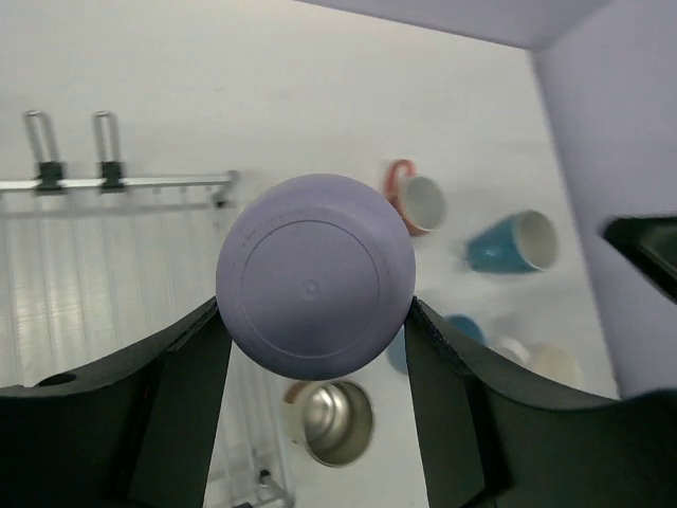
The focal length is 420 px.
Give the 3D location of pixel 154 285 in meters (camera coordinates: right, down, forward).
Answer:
(-0.182, 0.028, 0.412)

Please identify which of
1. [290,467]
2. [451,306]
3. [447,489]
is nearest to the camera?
[447,489]

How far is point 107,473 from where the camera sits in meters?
0.068

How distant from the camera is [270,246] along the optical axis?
11.0cm

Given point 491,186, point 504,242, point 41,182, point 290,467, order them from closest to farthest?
point 41,182 → point 290,467 → point 504,242 → point 491,186

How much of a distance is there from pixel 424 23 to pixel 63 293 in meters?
0.634

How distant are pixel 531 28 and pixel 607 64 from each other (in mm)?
145

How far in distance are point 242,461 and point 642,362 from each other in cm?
69.0

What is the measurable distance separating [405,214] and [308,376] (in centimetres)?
36.6

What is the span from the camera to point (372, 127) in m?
0.575

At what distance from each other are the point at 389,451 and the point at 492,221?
0.371 meters

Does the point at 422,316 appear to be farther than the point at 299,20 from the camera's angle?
No

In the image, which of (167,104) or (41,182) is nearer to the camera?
(41,182)

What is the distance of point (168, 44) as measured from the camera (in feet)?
1.533

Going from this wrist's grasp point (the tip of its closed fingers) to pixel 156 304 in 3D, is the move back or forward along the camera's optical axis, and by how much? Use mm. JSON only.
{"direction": "forward", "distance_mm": 259}

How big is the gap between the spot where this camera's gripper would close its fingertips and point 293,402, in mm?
294

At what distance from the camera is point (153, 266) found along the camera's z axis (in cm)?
41.5

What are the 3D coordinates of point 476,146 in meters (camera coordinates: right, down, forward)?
(0.224, -0.177, 0.663)

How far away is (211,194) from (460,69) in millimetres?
479

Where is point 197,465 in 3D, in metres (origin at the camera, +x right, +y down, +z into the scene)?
(-0.037, 0.056, 0.110)

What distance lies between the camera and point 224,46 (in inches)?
19.62

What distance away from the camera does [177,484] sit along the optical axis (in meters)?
0.096

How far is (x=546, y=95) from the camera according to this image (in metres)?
0.817

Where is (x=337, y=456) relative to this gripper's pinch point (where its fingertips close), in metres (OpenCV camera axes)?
(0.007, 0.179, 0.255)

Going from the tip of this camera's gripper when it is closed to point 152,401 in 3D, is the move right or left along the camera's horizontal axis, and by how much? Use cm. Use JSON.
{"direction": "left", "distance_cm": 3.1}

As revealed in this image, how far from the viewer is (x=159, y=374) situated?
0.282 feet
